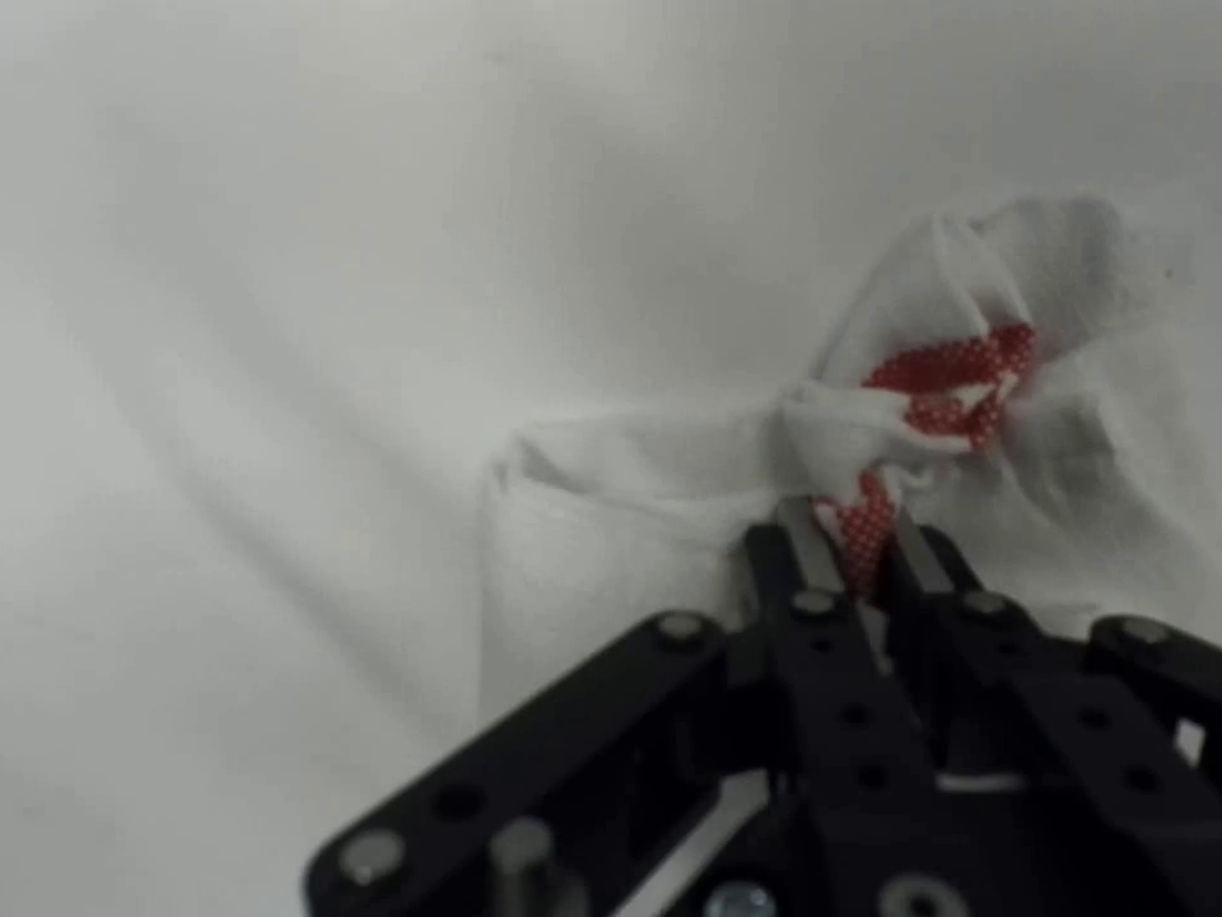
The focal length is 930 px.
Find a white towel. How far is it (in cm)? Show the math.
Location: (985, 415)
Edges: (488, 493), (1182, 401)
Size in the image = sqrt((1182 - 488)**2 + (493 - 401)**2) = 700 px
Actual size ~ 13.2 cm
Depth = focal length * actual size / size in the image = 930 * 13.2 / 700 = 17.5 cm
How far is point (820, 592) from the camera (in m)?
0.13
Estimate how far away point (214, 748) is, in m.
0.22
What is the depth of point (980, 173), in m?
0.16
